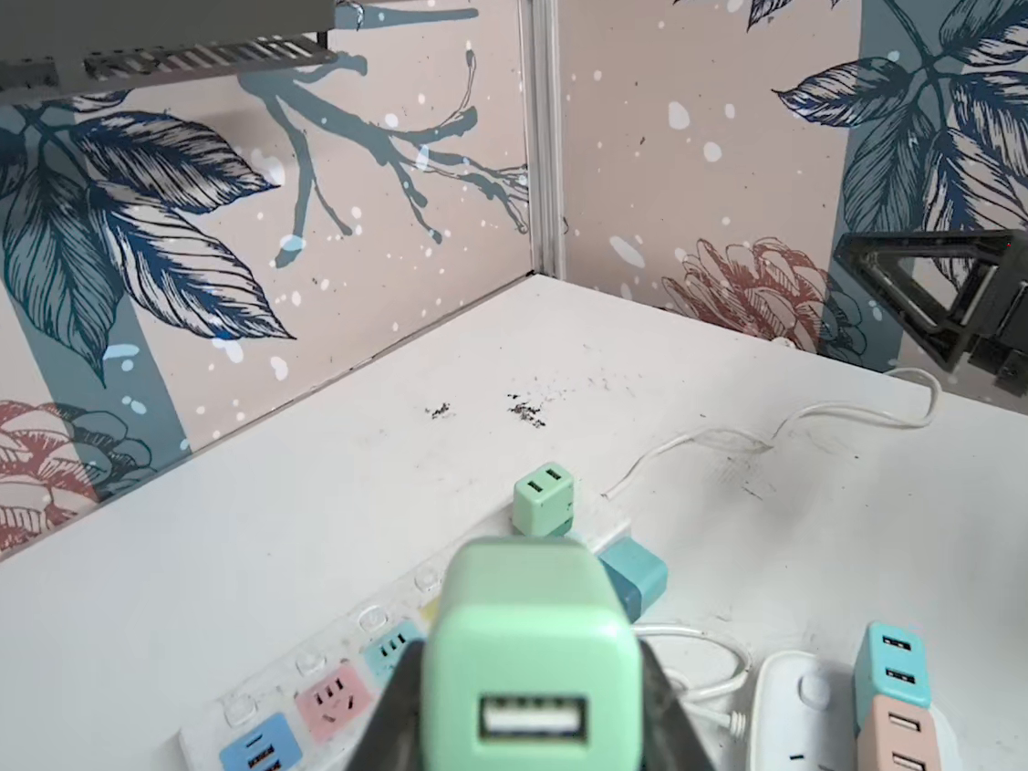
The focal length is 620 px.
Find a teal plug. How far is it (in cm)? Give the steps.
Location: (532, 701)
Edge pixels: (422, 706), (642, 710)
Size in pixels = √((642 − 422)² + (710 − 706)²) = 220 px
Physical size ≈ 2.5 cm
Depth = focal length × physical size ÷ size in pixels = 620 × 2.5 ÷ 220 = 7.0 cm
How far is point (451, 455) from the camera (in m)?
0.585
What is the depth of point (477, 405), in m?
0.657
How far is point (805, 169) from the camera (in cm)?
69.0
